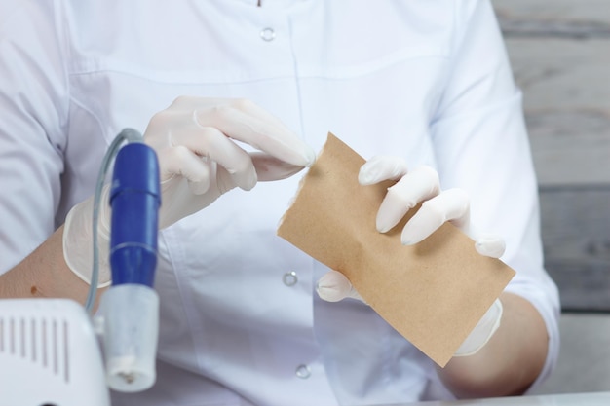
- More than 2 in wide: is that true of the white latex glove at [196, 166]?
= yes
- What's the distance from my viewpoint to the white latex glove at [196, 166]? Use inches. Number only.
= 38.6
